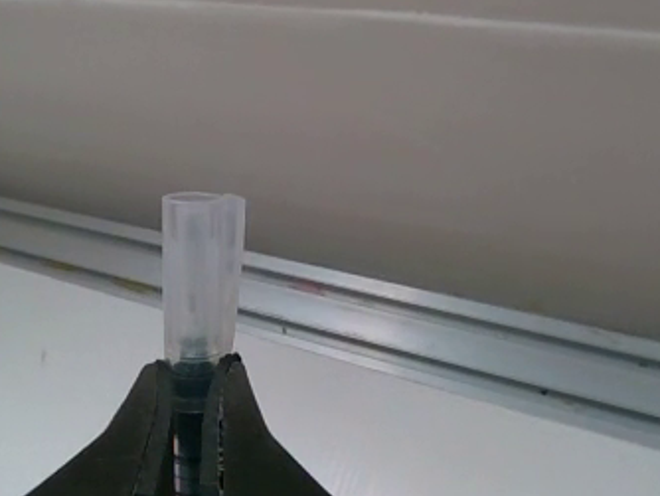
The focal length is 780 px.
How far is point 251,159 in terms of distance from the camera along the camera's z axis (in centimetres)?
42.6

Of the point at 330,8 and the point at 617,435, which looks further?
the point at 617,435

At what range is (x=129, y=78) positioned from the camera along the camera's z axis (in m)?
0.41

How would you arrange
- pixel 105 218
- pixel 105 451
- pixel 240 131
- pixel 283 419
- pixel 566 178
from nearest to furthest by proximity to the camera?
pixel 105 451, pixel 566 178, pixel 283 419, pixel 240 131, pixel 105 218

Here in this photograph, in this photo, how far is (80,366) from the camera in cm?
41.8

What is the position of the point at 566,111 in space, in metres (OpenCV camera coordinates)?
(0.094, -0.054, 0.330)

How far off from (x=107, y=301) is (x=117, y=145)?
0.10 m

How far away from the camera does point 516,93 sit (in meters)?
0.33

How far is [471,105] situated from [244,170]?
0.14 m

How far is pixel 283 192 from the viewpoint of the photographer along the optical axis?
438mm

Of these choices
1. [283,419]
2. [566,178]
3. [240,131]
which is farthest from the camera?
[240,131]

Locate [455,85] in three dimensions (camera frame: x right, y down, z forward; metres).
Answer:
(0.052, -0.068, 0.341)

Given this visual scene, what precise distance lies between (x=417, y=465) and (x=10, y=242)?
1.029 feet

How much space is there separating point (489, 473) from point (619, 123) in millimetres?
155

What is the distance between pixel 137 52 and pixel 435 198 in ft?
0.55

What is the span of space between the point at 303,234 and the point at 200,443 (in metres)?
0.36

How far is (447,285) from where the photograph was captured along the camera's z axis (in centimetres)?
44.4

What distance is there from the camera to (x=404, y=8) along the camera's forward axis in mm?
320

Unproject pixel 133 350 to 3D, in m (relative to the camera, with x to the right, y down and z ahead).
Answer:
(-0.108, 0.057, 0.419)

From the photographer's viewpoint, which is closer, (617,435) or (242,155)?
(617,435)

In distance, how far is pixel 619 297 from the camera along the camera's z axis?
39.9 centimetres

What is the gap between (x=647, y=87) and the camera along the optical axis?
30.9 cm
